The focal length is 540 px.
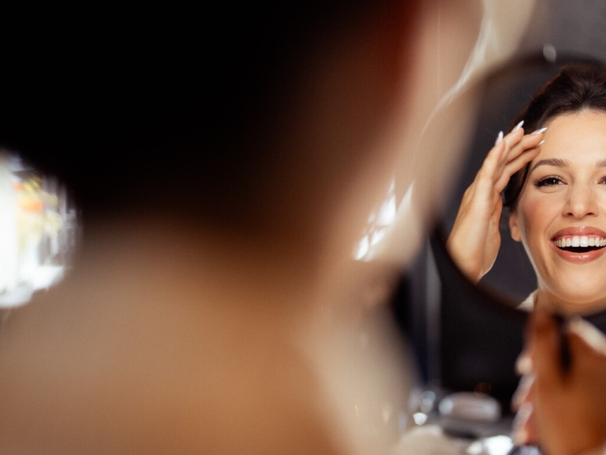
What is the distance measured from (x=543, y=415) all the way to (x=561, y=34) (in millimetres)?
405

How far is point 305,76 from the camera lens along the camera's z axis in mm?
582

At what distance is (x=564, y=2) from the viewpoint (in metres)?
0.58

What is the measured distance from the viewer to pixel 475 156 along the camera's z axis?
0.55 meters

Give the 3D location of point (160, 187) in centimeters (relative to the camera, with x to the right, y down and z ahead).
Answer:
(-15, -4, 58)

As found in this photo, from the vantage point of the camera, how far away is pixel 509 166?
0.54m

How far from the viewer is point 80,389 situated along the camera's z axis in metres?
0.59

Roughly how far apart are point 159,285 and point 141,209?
0.29ft

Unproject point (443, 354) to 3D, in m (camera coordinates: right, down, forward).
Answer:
(0.16, 0.14, 0.60)

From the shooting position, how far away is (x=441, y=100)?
0.57 metres

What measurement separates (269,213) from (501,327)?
276 mm

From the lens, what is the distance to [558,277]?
0.54 meters

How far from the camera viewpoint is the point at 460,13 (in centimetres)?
57

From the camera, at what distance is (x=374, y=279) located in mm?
594

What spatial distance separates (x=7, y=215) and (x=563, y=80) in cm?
60

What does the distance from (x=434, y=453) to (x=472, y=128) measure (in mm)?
355

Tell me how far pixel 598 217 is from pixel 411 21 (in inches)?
10.8

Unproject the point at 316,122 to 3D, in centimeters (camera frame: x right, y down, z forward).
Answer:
(1, -11, 59)
